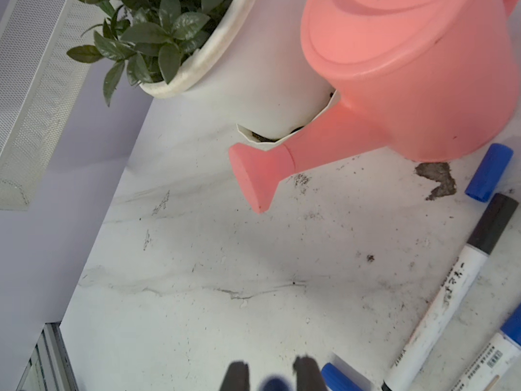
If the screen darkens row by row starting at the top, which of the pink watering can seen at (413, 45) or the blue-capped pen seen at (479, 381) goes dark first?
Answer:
The pink watering can
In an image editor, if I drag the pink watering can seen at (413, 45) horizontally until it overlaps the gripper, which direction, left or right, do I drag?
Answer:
Left
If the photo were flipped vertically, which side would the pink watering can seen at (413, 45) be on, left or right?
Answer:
Right
